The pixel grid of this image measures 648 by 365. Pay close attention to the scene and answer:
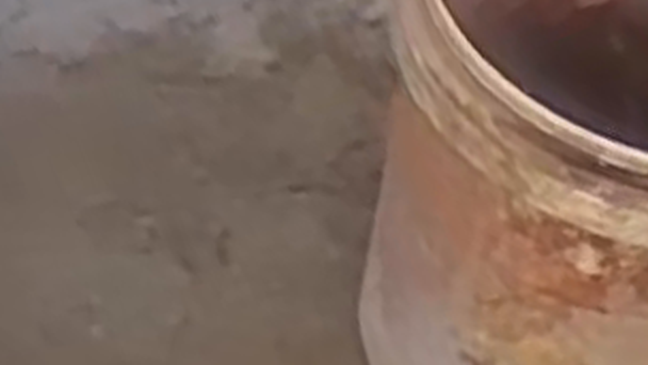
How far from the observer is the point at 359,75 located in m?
1.20

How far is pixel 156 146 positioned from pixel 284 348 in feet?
0.62

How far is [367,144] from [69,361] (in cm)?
32.3

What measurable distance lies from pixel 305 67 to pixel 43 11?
22.6cm

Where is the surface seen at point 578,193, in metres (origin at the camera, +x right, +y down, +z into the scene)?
(0.134, 0.006, 0.754)

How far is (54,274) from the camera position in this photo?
105.4cm

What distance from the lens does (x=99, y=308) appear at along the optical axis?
1046 mm

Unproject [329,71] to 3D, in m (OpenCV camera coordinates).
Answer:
(0.005, -0.091, 1.189)

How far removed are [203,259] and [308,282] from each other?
84mm

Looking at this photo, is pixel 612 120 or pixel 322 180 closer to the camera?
pixel 612 120

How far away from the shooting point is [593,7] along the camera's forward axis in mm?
1016

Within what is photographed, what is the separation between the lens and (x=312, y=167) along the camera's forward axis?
3.848ft

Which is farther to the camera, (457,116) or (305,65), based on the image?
(305,65)

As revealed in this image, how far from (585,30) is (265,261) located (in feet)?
0.99

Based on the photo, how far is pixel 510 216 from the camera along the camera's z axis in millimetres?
809

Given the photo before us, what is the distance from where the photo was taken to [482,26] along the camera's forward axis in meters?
1.00

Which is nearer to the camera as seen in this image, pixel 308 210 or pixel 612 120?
pixel 612 120

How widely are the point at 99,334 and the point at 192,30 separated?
24.9 cm

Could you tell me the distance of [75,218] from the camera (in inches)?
42.76

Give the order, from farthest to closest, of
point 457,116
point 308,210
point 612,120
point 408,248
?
1. point 308,210
2. point 612,120
3. point 408,248
4. point 457,116

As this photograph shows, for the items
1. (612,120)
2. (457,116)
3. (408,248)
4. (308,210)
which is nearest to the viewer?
(457,116)

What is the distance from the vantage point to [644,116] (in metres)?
1.04

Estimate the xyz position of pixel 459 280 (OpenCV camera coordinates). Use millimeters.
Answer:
(82, 59, 868)
